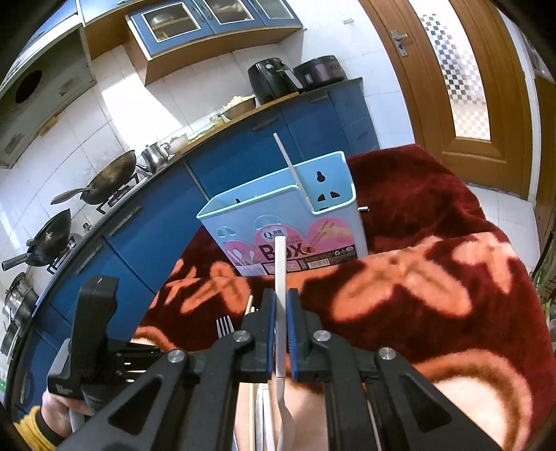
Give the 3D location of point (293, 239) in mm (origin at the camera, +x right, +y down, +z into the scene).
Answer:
(16, -1, 237)

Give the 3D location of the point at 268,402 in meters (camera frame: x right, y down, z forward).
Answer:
(-0.009, 0.143, 0.149)

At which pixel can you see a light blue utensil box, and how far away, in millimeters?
(285, 222), 225 millimeters

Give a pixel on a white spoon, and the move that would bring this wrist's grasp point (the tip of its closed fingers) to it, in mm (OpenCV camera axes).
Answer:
[280,264], offset (0, -23, -7)

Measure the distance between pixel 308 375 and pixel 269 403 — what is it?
13.3 centimetres

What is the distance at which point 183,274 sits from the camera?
1.343 feet

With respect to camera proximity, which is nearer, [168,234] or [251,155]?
[168,234]

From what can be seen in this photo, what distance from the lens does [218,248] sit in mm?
408

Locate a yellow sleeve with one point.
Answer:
(31, 430)

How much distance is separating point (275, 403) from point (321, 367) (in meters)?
0.132

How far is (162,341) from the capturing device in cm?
26.6

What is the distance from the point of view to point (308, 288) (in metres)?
0.236

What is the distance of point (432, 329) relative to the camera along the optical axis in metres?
0.133

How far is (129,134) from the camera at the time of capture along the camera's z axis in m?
0.840

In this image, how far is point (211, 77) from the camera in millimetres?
1000

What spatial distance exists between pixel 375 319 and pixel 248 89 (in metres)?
1.501

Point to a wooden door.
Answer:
(469, 87)

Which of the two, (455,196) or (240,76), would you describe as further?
(240,76)

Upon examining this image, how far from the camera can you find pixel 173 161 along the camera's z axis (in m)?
0.602

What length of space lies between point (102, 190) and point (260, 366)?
0.899 meters

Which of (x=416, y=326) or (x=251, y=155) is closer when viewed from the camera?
(x=416, y=326)
